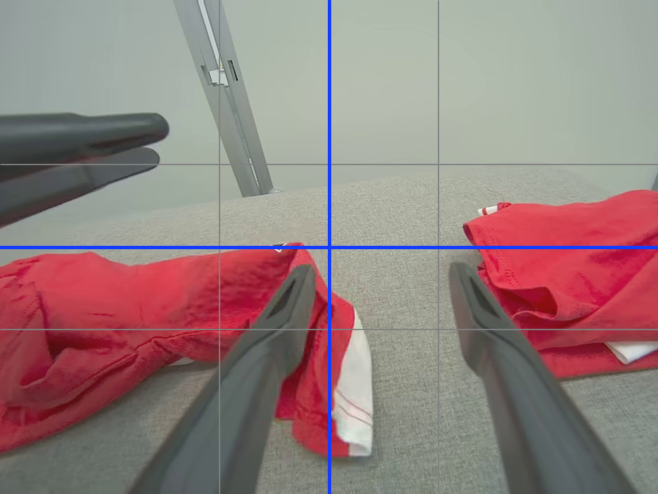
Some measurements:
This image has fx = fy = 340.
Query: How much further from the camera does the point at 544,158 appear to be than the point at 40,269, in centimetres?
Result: 46.4 centimetres
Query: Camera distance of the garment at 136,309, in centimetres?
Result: 22.3 centimetres
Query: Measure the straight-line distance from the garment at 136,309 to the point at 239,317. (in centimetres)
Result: 6.7 centimetres
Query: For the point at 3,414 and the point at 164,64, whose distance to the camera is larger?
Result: The point at 164,64
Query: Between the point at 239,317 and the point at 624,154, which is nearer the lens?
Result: The point at 239,317
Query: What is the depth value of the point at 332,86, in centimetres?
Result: 66.0 centimetres
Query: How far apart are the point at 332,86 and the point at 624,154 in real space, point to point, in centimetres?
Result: 69.8 centimetres
